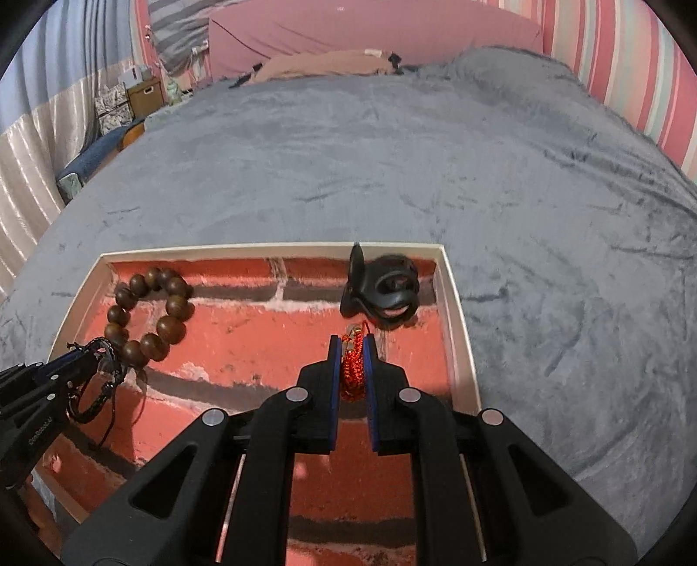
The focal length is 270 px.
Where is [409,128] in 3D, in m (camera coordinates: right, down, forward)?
(0.108, -0.265, 0.420)

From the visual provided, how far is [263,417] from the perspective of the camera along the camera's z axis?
0.06 metres

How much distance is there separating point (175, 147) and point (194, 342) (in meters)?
0.51

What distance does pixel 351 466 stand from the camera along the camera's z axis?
0.12 m

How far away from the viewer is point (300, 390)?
75mm

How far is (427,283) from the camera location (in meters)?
0.20

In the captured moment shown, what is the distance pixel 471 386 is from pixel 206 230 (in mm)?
274

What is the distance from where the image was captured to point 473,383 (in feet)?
0.39

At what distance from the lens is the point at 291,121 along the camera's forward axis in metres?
0.46

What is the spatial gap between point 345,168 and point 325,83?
2.203 feet

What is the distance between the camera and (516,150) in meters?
0.38

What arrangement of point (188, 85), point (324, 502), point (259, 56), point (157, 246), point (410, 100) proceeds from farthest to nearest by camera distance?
point (188, 85), point (259, 56), point (410, 100), point (157, 246), point (324, 502)

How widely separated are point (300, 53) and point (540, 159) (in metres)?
1.36

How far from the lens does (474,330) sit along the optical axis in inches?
6.88

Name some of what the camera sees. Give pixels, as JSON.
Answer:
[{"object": "red cord bracelet", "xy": [353, 370]}]

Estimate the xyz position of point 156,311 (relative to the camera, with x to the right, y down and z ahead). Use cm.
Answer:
(-16.6, 3.0, 18.8)

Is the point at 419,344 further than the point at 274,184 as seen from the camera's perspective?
No

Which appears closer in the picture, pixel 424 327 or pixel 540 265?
pixel 424 327
